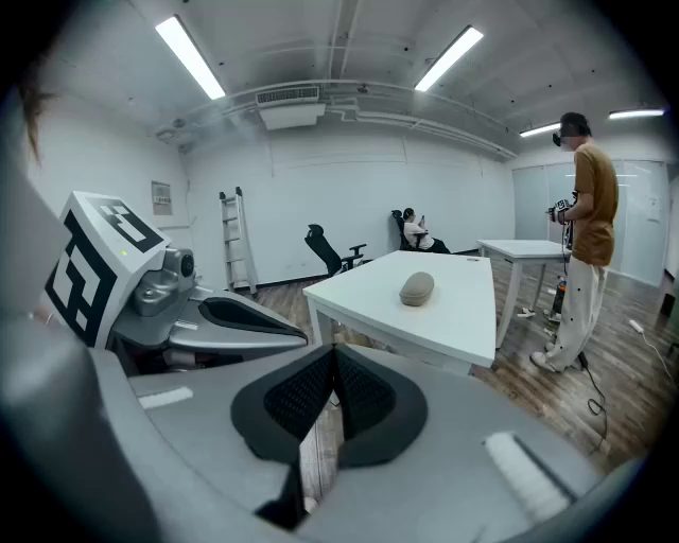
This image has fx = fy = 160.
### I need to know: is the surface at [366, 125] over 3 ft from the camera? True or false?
true

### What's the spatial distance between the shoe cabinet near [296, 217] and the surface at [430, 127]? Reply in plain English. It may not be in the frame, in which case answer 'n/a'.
n/a

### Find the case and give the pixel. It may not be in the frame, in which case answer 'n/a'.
[416, 287]

